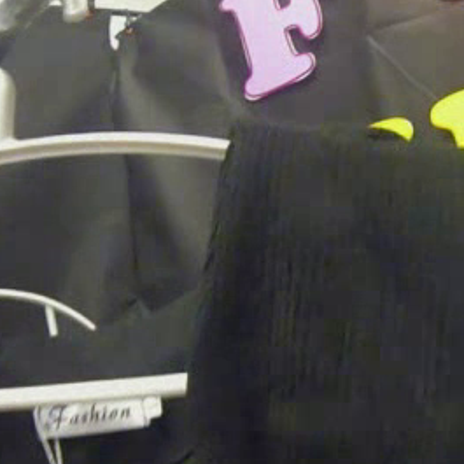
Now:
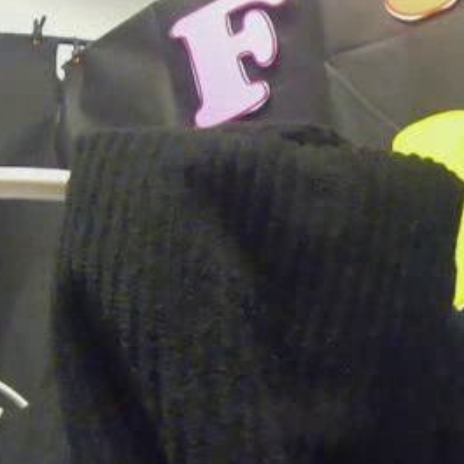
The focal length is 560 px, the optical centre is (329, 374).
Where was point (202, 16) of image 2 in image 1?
out of view
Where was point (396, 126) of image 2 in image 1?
[434, 97]
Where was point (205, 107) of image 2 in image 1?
[254, 76]
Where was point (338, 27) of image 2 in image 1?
[380, 3]
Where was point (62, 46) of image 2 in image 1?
[115, 17]
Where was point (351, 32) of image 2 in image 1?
[392, 8]
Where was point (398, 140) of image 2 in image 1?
[435, 111]
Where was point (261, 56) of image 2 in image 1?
[307, 30]
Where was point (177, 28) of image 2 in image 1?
[227, 2]
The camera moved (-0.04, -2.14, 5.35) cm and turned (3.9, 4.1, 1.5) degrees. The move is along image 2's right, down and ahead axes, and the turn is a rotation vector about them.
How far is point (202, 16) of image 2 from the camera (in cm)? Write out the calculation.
In image 1: out of view, so can't triangulate
Depth ≈ 81.2 cm
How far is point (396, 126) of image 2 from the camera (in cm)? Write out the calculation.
In image 1: (434, 97)
Lens distortion: too large to triangulate
Depth ≈ 71.4 cm
